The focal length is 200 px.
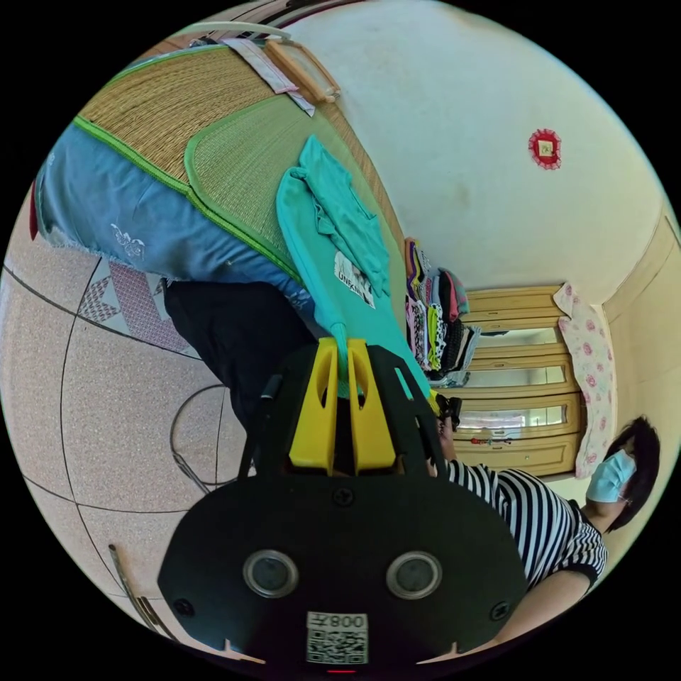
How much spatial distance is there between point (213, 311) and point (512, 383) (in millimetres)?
3066

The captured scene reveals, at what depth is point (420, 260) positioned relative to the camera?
180.9 centimetres

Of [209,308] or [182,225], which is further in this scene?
[209,308]

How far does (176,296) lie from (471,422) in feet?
9.779

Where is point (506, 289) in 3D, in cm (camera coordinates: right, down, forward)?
(243.6, -86.9, 230.1)

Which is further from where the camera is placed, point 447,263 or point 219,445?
point 447,263

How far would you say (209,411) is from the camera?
971mm

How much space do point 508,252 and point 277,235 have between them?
266.9cm

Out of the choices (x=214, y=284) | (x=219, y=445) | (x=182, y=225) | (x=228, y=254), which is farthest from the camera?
(x=219, y=445)

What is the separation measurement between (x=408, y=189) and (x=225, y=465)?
255.9cm

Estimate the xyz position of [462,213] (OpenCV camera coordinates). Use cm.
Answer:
(116.8, -130.4, 148.1)

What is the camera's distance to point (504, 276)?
85.06 inches

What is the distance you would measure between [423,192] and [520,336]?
7.382 ft

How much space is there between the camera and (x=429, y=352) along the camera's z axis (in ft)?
5.039

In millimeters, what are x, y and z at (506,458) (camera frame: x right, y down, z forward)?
(2053, 1394, 1745)

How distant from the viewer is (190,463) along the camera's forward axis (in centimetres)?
81.0

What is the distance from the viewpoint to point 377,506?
0.150ft

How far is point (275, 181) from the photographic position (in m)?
0.417

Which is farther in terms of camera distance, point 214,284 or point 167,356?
point 167,356

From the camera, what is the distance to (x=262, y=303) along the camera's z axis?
1.443 ft

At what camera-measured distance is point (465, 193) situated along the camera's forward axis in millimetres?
1253

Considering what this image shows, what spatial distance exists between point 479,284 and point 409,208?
168.0 cm

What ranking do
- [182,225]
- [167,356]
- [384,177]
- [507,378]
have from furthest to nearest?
[507,378] → [384,177] → [167,356] → [182,225]
